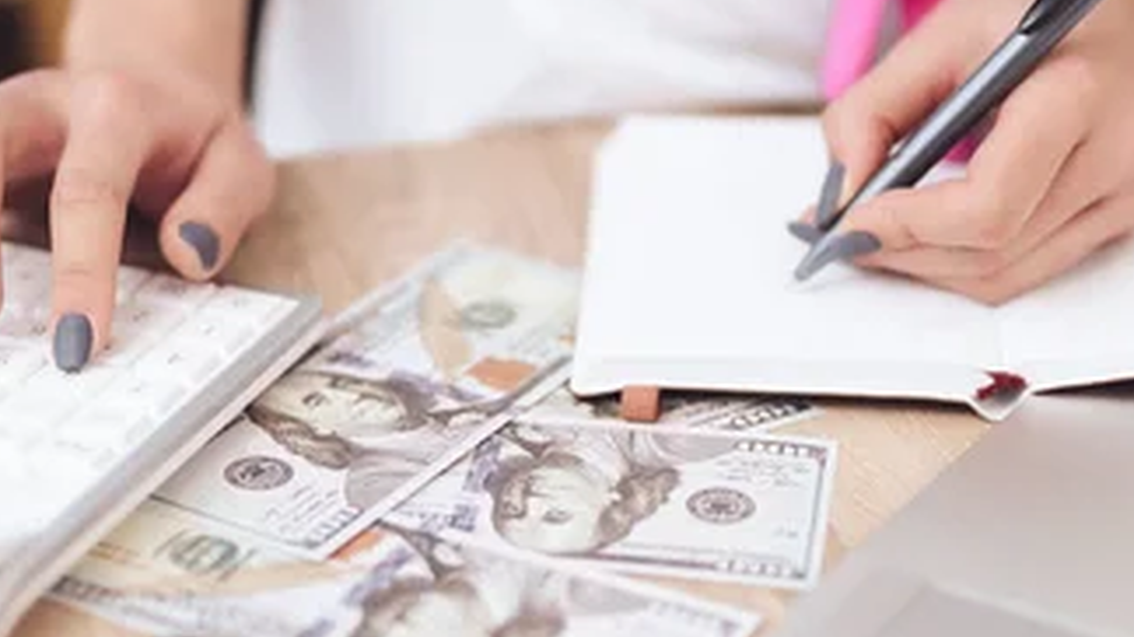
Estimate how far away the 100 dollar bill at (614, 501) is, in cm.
63.1
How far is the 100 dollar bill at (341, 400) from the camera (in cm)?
68.8
